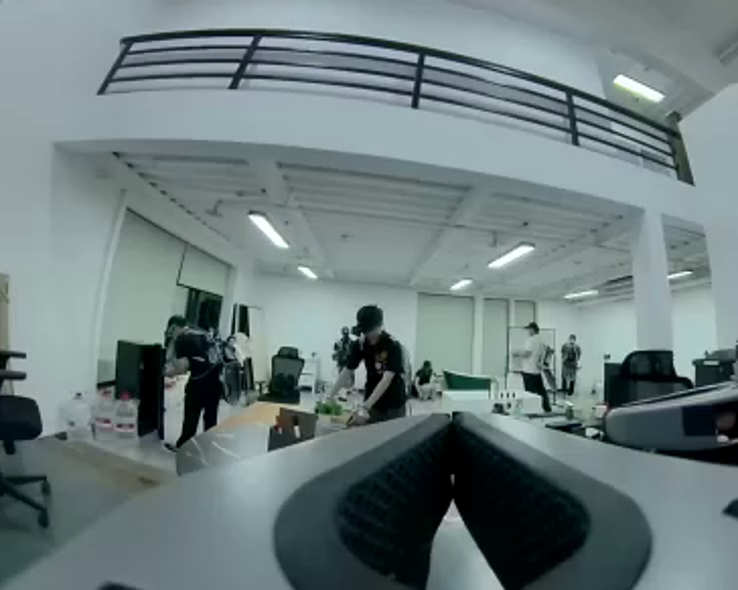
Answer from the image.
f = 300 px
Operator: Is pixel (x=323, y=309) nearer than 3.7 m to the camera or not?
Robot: No.
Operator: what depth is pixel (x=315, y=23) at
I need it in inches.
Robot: It's about 104.8 in away.
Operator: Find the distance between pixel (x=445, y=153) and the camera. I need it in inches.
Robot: Looks like 83.9 in.
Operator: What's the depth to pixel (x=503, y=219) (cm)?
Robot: Roughly 352.8 cm from the viewpoint.
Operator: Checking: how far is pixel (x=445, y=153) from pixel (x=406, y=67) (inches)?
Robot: Roughly 45.5 in.
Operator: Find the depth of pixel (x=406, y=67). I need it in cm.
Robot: About 247.1 cm.
